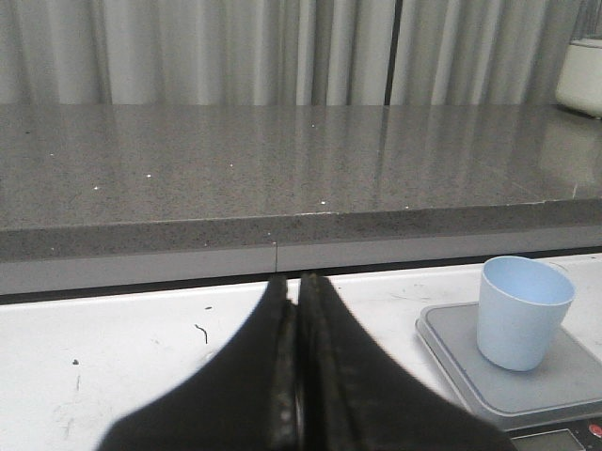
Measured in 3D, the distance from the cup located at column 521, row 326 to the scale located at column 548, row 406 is 7 cm.
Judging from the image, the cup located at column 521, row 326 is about 10 cm long.
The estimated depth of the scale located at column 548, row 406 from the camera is 39 cm.
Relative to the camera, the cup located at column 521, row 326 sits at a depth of 39 cm.
